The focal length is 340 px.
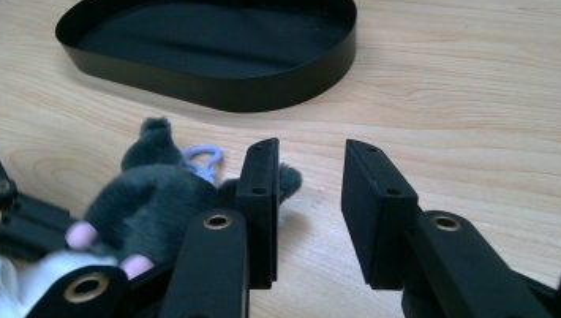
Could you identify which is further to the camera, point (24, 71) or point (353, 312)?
point (24, 71)

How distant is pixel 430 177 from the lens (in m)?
0.186

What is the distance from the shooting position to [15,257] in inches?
5.91

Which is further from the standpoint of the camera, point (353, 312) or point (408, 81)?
point (408, 81)

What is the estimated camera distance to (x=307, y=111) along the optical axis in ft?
0.777

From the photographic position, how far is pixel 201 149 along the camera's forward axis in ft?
0.730

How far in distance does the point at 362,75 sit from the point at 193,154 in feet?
0.444

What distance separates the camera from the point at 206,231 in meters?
0.067

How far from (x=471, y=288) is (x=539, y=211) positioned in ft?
0.482

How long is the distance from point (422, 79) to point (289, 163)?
117mm

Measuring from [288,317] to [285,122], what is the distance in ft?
0.409

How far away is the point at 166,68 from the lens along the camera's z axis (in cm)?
24.7

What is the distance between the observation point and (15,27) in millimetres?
418

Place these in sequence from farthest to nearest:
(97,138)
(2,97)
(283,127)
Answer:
1. (2,97)
2. (97,138)
3. (283,127)

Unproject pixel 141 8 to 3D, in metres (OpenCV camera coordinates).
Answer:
(-0.160, -0.173, 0.394)

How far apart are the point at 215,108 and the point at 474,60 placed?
192 millimetres

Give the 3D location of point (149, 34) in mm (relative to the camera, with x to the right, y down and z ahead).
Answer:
(-133, -127, 347)

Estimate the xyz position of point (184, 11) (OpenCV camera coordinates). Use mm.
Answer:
(-104, -159, 369)

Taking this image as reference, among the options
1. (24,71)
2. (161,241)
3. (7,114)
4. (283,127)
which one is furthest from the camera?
(24,71)

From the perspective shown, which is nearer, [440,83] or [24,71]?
[440,83]

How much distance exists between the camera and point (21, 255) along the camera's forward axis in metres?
0.149

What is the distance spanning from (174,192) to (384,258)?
91 millimetres

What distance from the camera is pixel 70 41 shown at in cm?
34.0
